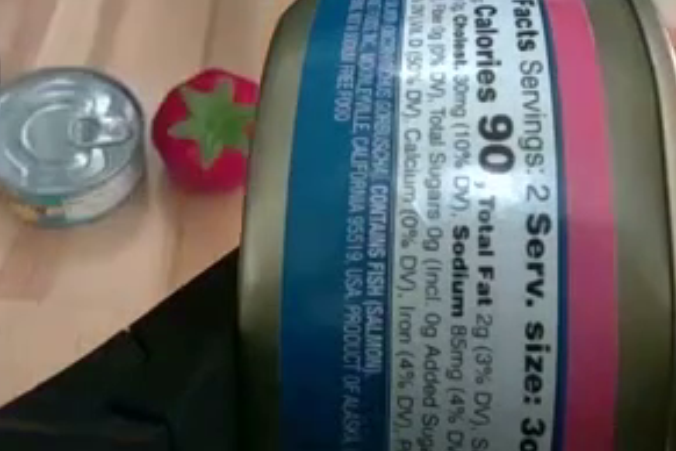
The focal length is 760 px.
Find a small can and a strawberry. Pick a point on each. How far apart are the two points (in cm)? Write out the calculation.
Small can: at (59, 122), depth ≈ 39.2 cm
Strawberry: at (210, 110), depth ≈ 38.2 cm
Gap across the image ≈ 8.1 cm
Depth gap = 39.2 - 38.2 = 1.0 cm
Distance = sqrt(gap across the image^2 + depth gap^2) = sqrt(8.1^2 + 1.0^2) = 8.2 cm
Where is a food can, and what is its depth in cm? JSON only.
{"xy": [472, 287], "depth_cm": 7.1}
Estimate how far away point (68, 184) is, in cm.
37.4
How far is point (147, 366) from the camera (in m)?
0.067
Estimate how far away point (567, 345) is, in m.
0.070
